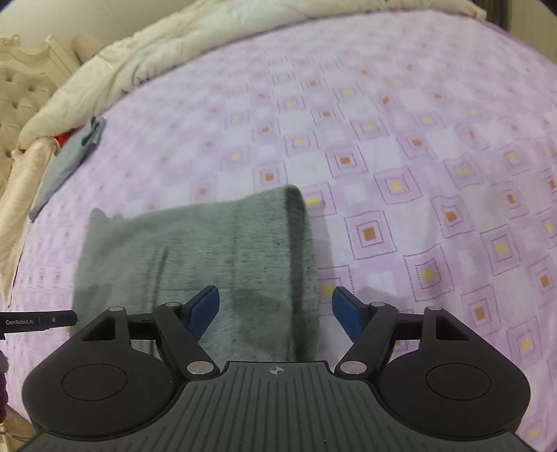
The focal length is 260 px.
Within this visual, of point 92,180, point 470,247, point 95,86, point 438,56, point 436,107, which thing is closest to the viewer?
point 470,247

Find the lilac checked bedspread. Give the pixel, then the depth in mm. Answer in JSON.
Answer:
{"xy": [418, 174], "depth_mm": 214}

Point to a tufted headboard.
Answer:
(21,101)

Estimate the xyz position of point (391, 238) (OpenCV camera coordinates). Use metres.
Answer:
(0.090, 0.003, 0.188)

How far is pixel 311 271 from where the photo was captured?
174 mm

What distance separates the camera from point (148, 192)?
314 millimetres

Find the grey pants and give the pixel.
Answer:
[195,254]

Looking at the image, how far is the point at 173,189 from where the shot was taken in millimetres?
300

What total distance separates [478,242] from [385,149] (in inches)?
5.21

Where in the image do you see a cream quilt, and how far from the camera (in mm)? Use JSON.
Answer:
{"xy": [157, 66], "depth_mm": 564}

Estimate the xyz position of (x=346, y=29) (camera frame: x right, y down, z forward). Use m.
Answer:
(0.151, -0.442, 0.408)

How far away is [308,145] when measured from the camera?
0.27m

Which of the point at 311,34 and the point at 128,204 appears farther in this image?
the point at 311,34

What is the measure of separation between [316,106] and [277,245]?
0.22 metres

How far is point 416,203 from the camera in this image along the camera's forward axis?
0.20 metres

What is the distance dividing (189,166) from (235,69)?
0.26m

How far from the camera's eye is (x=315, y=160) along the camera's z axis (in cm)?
25.6

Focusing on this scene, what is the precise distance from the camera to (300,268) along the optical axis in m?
0.17

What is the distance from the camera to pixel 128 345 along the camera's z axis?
0.198 feet

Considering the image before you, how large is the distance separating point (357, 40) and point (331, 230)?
417 millimetres

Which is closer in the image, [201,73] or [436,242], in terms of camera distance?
[436,242]
